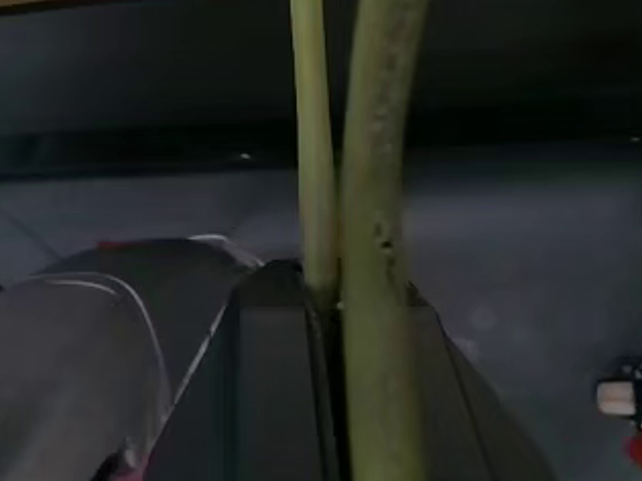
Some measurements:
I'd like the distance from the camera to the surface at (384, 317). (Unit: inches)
The camera is 2.8 inches from the surface at (384, 317).

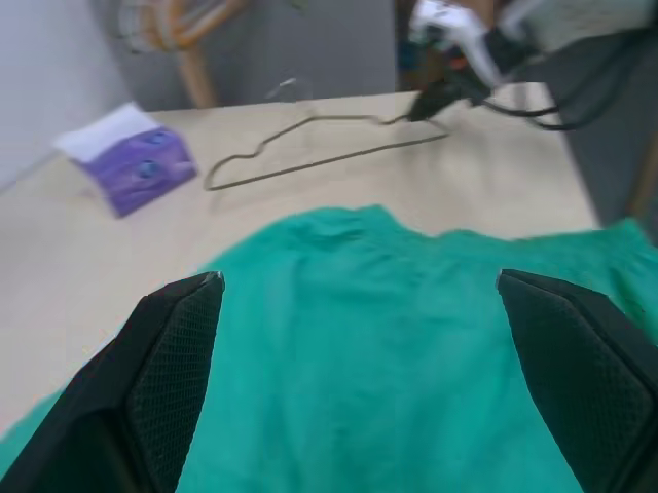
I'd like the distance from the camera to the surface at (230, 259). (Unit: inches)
The camera is 14.0 inches from the surface at (230, 259).

